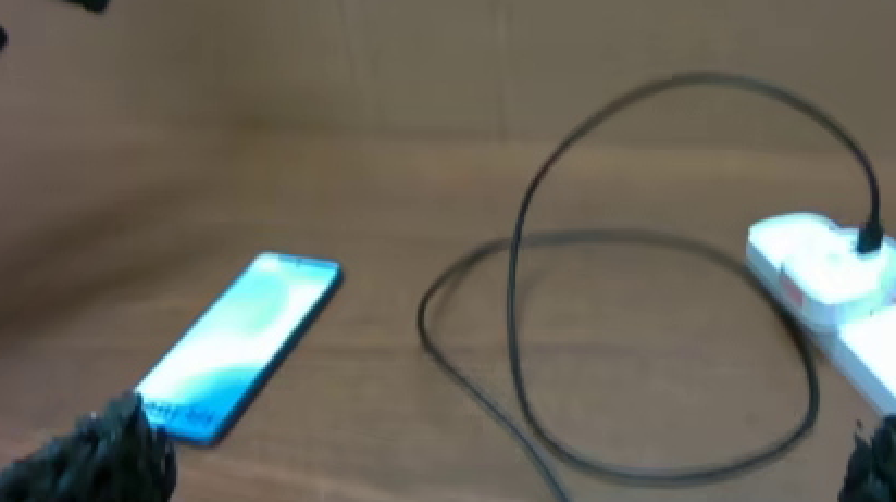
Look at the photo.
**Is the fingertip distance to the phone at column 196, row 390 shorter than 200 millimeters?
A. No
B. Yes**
A

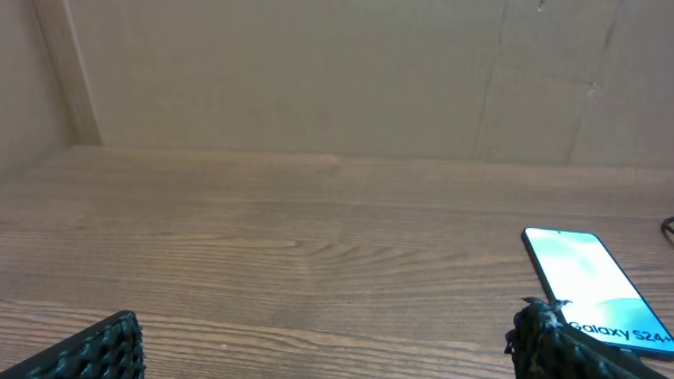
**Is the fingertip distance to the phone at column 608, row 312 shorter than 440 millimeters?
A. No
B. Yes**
B

